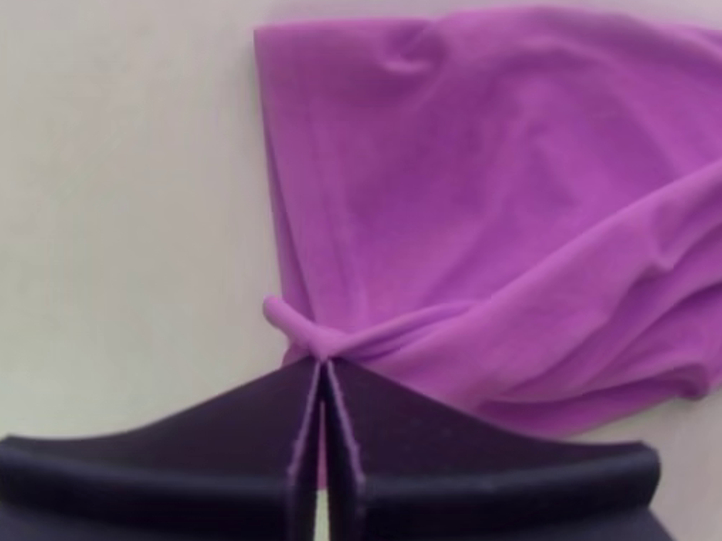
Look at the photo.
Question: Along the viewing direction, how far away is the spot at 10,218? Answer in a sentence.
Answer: It's about 18.6 centimeters away.

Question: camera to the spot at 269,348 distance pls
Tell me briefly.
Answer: Roughly 20.2 centimeters from the viewpoint.

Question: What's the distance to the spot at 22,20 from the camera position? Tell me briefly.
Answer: Somewhere near 18.1 centimeters.

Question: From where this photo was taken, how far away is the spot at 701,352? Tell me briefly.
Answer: About 21.1 centimeters from the camera.

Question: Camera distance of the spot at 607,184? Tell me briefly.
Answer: About 21.6 centimeters.

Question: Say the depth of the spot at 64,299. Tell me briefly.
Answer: About 19.2 centimeters from the camera.

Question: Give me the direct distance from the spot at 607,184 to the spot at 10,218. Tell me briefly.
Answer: Estimated: 28.6 centimeters.

